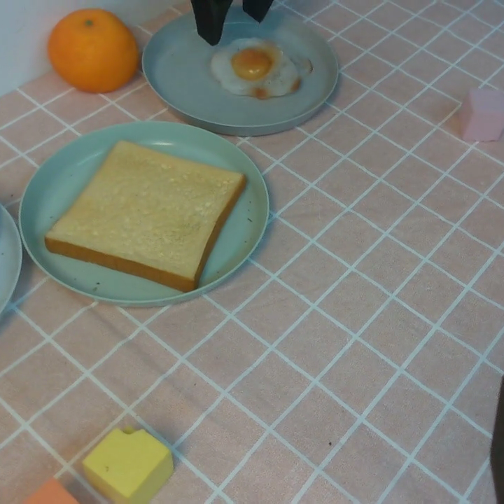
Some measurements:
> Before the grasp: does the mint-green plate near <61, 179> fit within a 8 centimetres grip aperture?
No
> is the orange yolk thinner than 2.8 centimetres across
No
